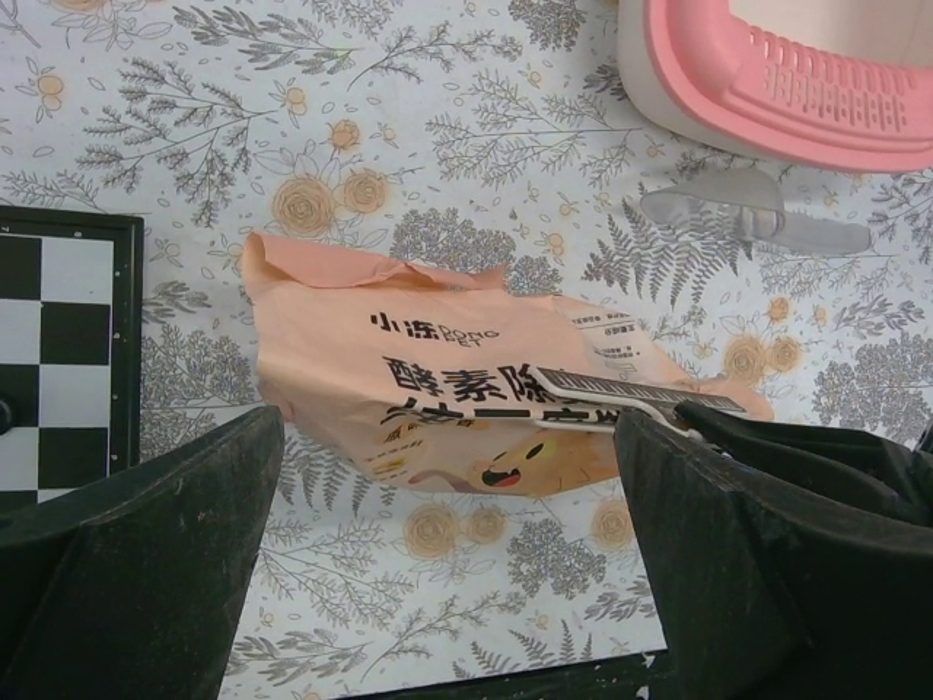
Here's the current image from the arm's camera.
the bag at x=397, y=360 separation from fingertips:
3.2 in
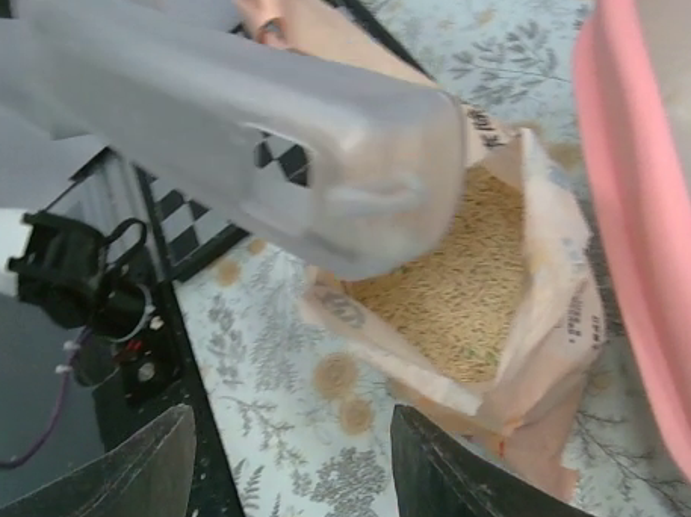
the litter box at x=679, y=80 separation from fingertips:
17.3 in
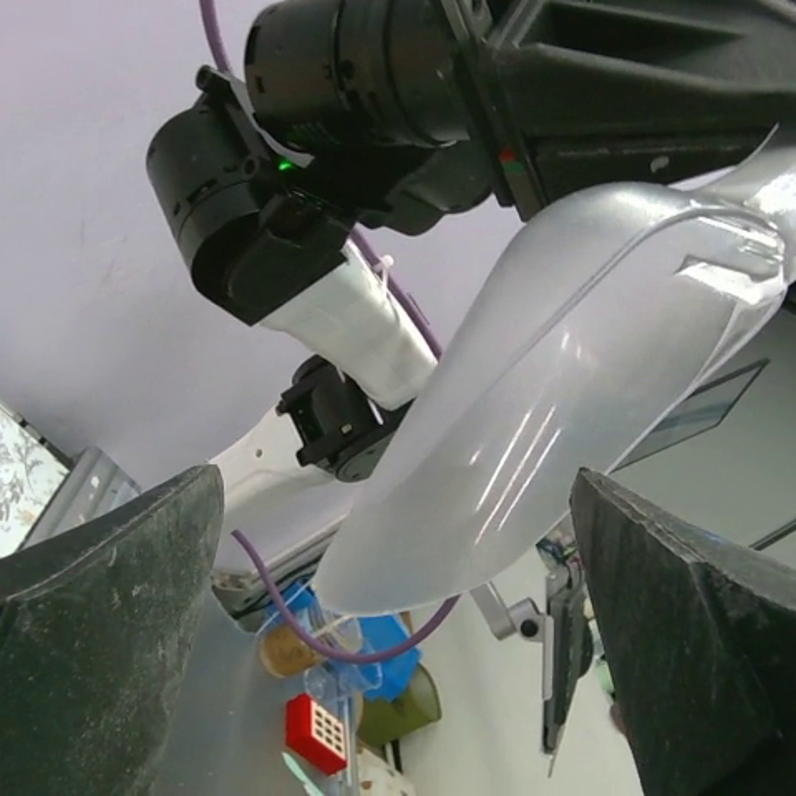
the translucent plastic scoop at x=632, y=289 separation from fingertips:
2.7 in
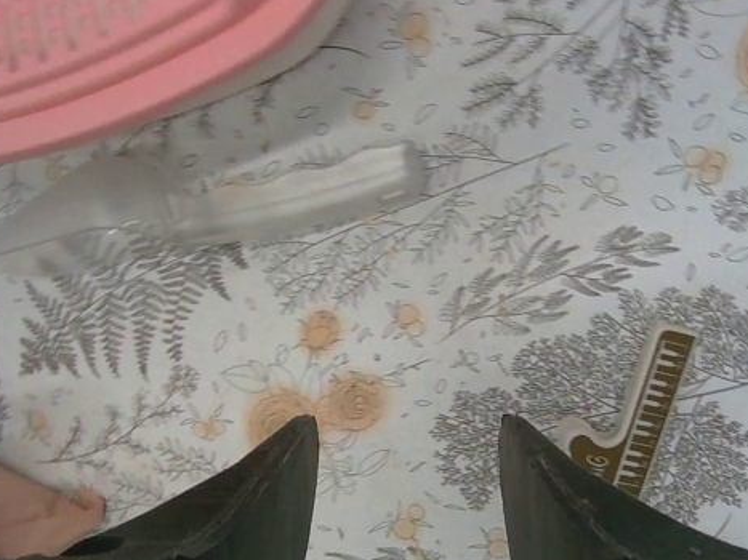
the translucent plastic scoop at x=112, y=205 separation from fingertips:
7.7 in
